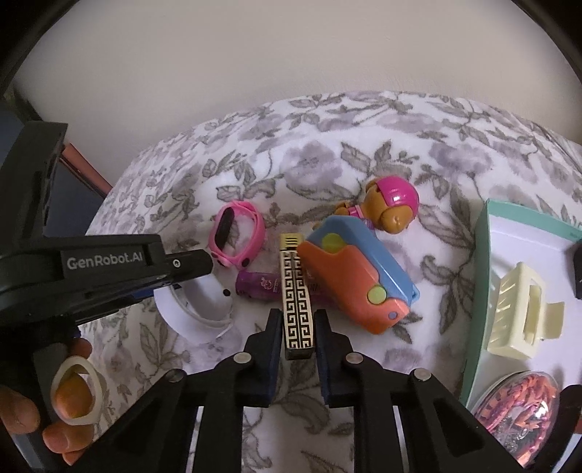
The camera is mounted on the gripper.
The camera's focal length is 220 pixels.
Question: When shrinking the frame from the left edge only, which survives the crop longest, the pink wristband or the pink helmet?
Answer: The pink helmet.

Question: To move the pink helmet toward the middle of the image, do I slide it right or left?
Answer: Left.

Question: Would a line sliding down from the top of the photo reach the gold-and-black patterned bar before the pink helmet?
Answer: No.

